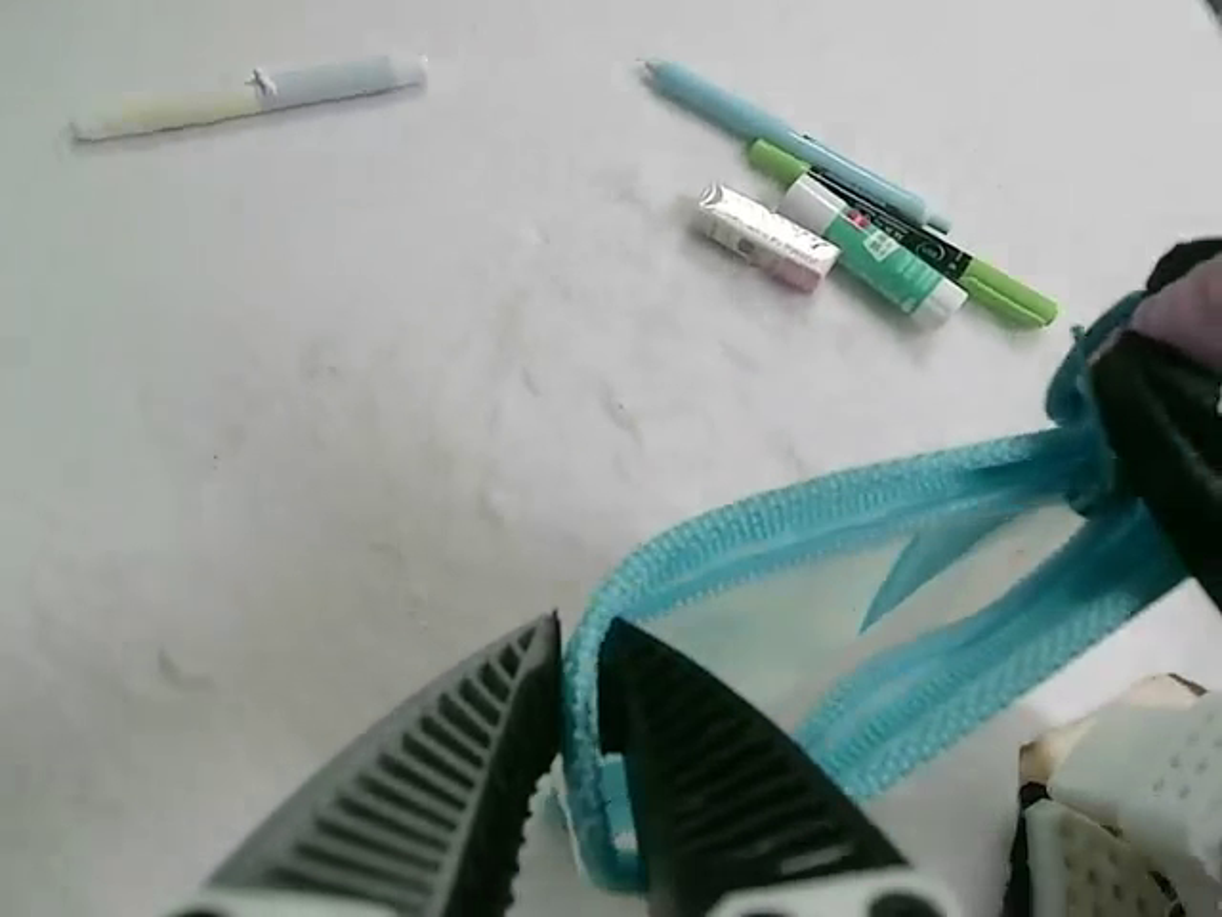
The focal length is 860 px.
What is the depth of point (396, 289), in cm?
32.6
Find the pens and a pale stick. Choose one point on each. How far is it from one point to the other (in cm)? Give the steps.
Pens: pixel (869, 211), depth: about 33.3 cm
Pale stick: pixel (249, 96), depth: about 34.0 cm
Difference across the image: about 24.6 cm
Depth difference = 34.0 - 33.3 = 0.7 cm
Distance = sqrt(difference across the image^2 + depth difference^2) = sqrt(24.6^2 + 0.7^2) = 24.6 cm
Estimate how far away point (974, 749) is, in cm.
29.9
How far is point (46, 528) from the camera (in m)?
0.30
